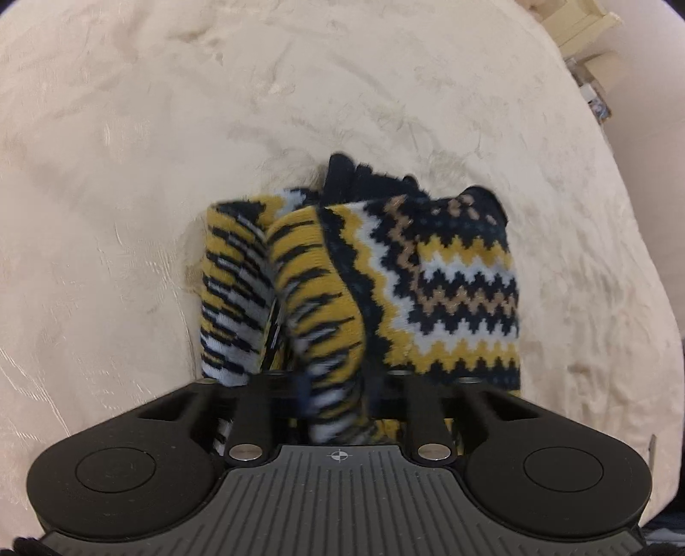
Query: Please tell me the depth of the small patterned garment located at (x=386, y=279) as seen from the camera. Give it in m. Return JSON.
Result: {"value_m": 0.170}
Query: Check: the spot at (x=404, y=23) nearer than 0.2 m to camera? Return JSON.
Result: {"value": false}
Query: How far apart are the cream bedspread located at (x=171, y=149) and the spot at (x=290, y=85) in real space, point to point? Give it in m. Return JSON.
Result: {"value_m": 0.115}
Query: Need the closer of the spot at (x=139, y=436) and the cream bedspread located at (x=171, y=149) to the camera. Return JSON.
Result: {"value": "spot at (x=139, y=436)"}
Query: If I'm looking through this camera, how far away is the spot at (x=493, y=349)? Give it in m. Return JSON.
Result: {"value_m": 0.195}
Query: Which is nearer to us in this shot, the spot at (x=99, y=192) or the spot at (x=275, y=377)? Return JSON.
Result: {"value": "spot at (x=275, y=377)"}
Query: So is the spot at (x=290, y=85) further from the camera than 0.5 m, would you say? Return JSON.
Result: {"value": false}
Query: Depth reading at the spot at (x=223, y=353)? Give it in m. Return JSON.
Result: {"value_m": 0.151}
